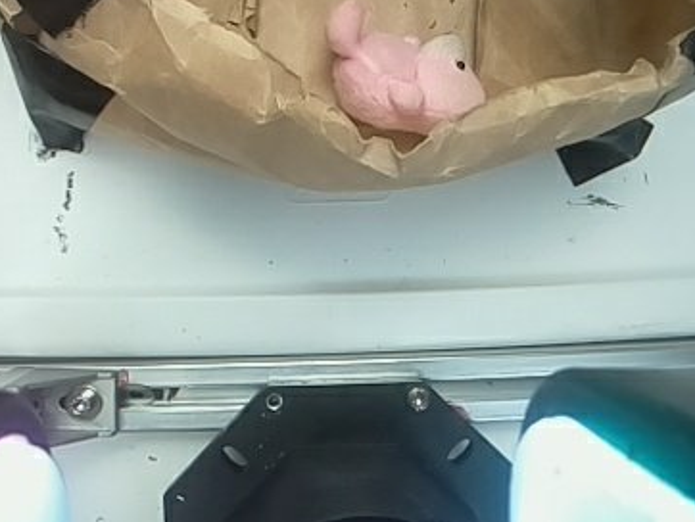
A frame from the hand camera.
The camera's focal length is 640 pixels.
Q: what is distance between the paper bag near [164, 64] and the spot at pixel [235, 380]
I need it in cm. Roughly is fine. Digits only.
A: 16
Q: How far away from the viewer does the spot at pixel [181, 294] sit? I need it in cm. Roughly is fine. Digits only.
A: 28
Q: Are the camera and the spot at pixel [603, 12] separated by more than 17 centimetres? (yes/no)
A: Yes.
Q: Please determine whether the spot at pixel [179, 89] is closer to the camera than the spot at pixel [415, 392]. (yes/no)
A: Yes.
Q: How far into the scene is the paper bag near [164, 64], counting from the camera? I need it in cm. Roughly is fine. Digits only.
A: 16
Q: Which of the spot at pixel [423, 260] or the spot at pixel [66, 52] is the shorter distance from the camera?
A: spot at pixel [66, 52]
Q: Please compute the straight-line distance between the spot at pixel [415, 392] and the spot at pixel [603, 12]. I need it in cm. Roughly is fine. Digits only.
A: 19
Q: Could you check if the spot at pixel [235, 380] is closer to the camera than 52 centimetres? (yes/no)
A: Yes.
